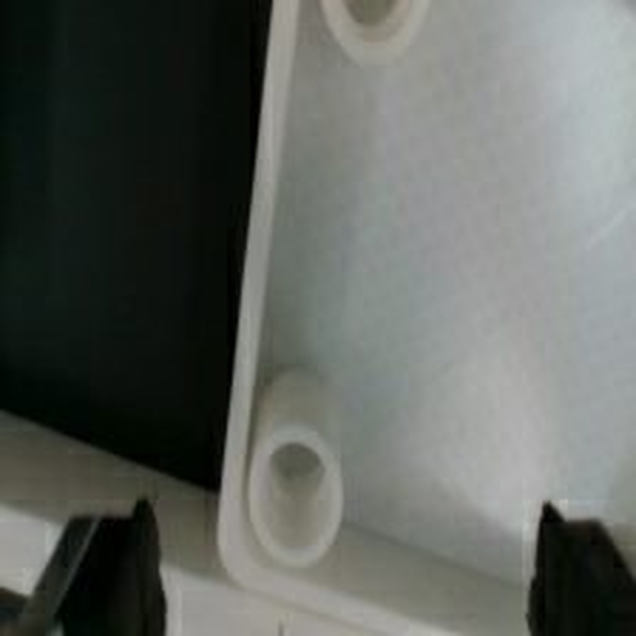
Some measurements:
(1) I need the actual distance from the spot at pixel 103,78 to the tabletop panel seen at 455,285, not the on-screen one. Report lengths in mm.
Solution: 134 millimeters.
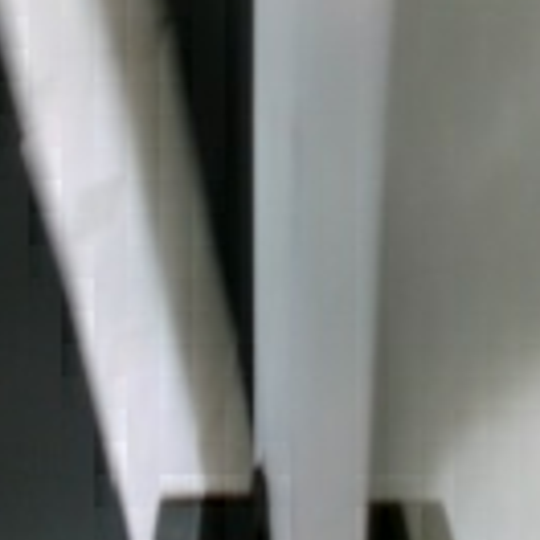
(2) I need the actual distance from the spot at pixel 222,71 to the spot at pixel 2,182, not the on-screen one. Report lengths in mm.
Solution: 67 millimeters.
